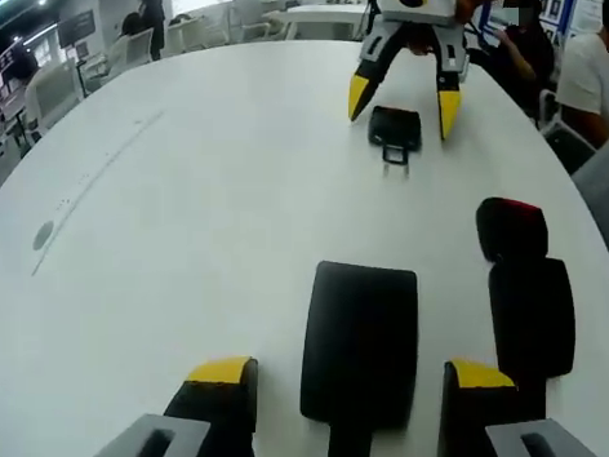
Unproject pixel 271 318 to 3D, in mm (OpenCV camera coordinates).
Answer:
(-20, 50, 149)

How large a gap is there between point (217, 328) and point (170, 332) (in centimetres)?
3.2

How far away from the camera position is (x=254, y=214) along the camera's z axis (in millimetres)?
201

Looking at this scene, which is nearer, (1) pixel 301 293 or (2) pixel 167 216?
(1) pixel 301 293

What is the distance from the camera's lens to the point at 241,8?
2.18 metres

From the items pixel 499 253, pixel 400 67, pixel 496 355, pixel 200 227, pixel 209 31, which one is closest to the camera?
pixel 496 355

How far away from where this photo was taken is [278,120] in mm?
294

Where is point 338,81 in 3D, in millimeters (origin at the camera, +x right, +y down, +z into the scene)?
(45, -224, 372)

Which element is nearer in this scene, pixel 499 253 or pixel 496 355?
pixel 496 355

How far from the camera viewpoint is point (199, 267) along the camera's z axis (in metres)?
0.17

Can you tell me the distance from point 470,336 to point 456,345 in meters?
0.01

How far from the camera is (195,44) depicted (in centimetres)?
353.0

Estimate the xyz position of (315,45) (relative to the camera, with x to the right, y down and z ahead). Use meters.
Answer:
(0.010, -0.444, 0.560)

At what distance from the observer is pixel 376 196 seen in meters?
0.20

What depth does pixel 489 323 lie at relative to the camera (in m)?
0.13

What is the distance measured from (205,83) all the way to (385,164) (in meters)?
0.38

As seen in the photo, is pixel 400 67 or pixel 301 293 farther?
pixel 400 67

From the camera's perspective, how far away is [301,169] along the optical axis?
23.2cm

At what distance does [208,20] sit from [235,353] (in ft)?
16.39

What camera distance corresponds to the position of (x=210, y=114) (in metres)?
0.33

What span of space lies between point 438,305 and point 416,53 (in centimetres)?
29.9

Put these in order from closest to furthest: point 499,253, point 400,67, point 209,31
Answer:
point 499,253 → point 400,67 → point 209,31

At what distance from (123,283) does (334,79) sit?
388 millimetres
